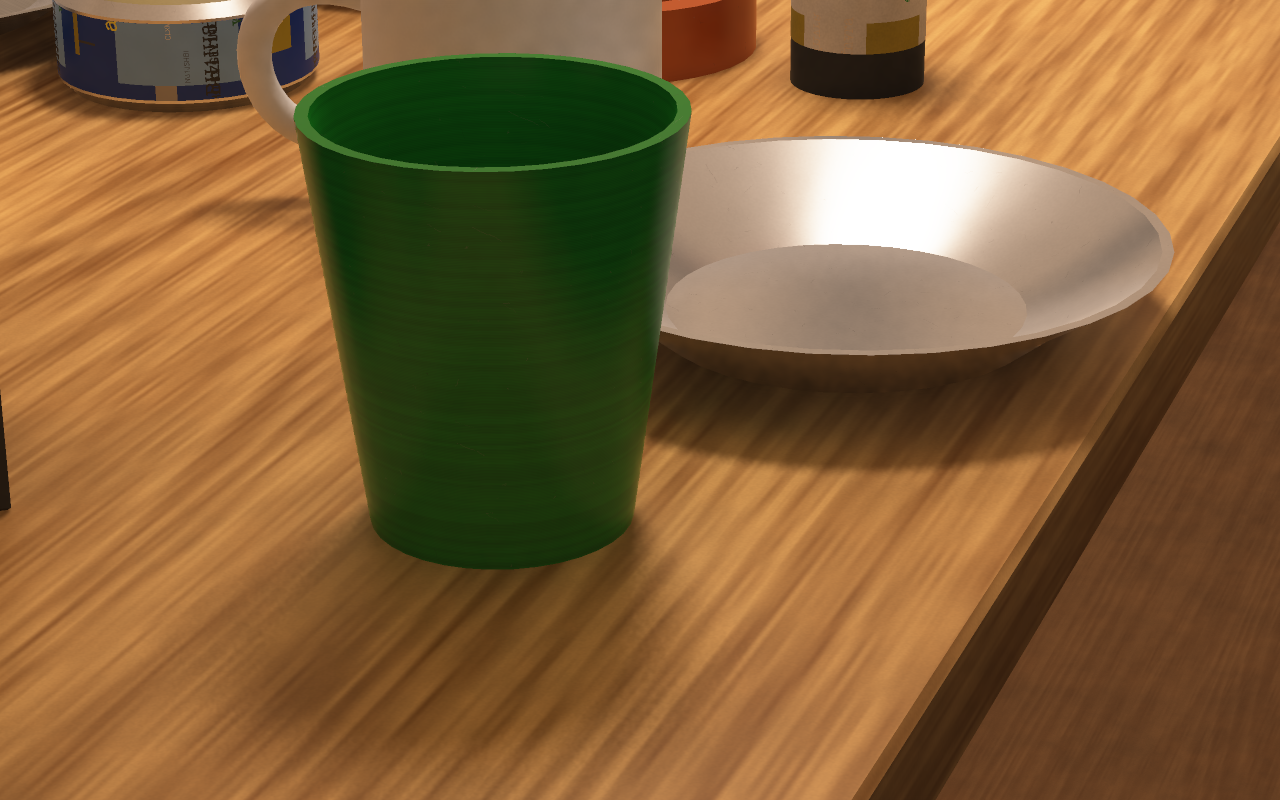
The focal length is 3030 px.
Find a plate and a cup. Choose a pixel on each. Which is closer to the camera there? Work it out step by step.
Plate: pixel (892, 260), depth ≈ 82.2 cm
Cup: pixel (496, 292), depth ≈ 62.2 cm
Comparison: 62.2 < 82.2
Closer to the camera: cup
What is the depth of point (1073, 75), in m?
1.00
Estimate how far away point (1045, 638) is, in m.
2.23
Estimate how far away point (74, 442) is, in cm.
72.1
